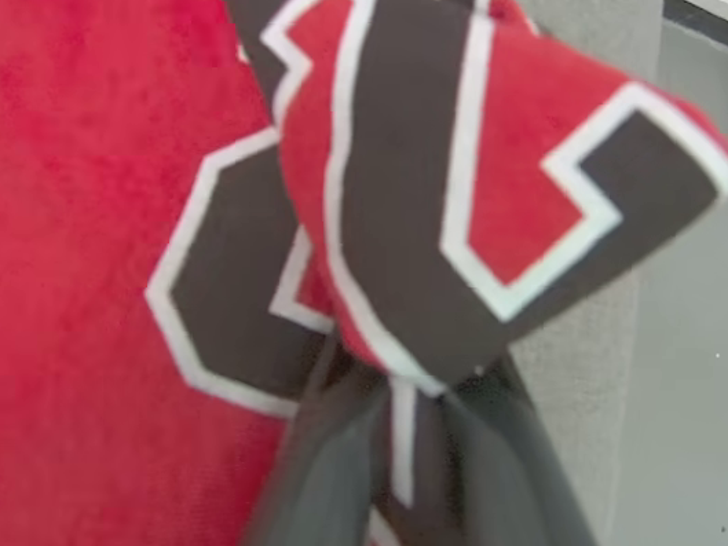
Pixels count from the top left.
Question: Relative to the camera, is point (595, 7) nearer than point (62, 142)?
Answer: Nope.

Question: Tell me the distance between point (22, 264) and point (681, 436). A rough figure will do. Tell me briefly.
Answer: About 78 centimetres.

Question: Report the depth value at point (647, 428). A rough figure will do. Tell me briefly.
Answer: 73 centimetres.

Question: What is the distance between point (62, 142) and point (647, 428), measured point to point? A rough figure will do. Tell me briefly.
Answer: ~73 centimetres

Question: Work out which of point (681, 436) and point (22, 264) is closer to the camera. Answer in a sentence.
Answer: It looks like point (22, 264) is nearer.

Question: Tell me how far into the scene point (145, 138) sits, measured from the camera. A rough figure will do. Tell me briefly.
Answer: Close to 14 centimetres.

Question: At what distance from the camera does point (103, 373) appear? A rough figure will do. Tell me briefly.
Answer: Roughly 14 centimetres.

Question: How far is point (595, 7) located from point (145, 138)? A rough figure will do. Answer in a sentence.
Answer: It comes to 17 centimetres.

